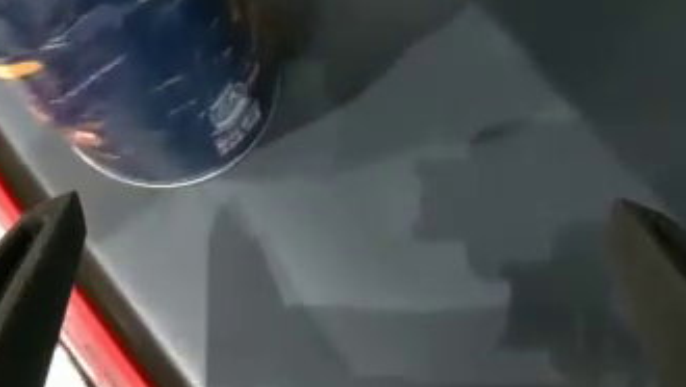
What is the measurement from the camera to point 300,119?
219 mm

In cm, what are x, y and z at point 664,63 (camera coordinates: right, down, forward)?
(10.4, -4.2, 23.0)

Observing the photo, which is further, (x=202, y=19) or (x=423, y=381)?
(x=423, y=381)

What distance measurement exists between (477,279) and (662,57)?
0.317 ft

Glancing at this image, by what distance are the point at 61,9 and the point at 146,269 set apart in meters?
0.120

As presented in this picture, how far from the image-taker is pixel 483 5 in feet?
0.760

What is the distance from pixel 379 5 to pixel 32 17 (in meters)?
0.148

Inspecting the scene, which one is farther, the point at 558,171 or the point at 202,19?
the point at 558,171

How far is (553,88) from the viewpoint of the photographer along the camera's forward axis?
0.741ft

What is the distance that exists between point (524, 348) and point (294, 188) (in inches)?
3.36

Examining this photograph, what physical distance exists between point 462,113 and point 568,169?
38 mm

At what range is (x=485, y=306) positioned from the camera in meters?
0.207

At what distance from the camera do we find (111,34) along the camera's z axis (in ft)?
0.359

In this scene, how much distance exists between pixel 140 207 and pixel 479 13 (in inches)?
5.00

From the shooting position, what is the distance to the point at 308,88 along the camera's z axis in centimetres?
22.1

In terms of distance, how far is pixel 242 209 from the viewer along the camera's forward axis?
0.692ft

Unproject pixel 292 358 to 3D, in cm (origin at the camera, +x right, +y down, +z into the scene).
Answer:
(-1.6, 5.0, 20.1)

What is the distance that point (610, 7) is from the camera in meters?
0.233

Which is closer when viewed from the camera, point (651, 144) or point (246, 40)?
point (246, 40)

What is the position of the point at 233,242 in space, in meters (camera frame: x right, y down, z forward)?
(-0.034, 0.015, 0.208)

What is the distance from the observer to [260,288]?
0.205 metres
